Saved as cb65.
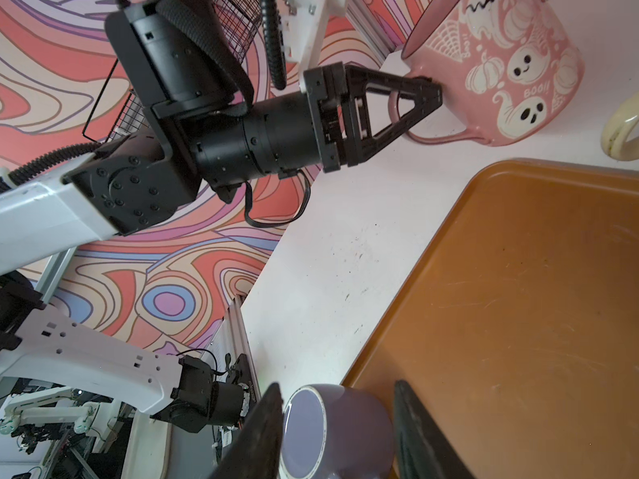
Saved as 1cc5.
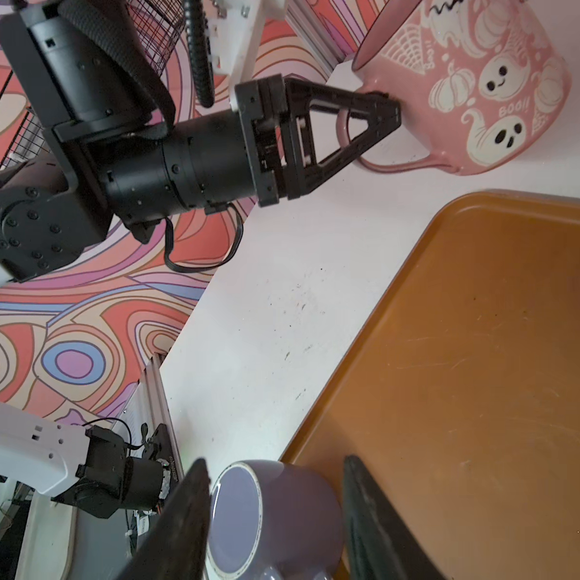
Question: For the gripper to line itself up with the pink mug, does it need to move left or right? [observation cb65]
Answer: right

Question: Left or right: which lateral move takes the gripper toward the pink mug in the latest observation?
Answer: right

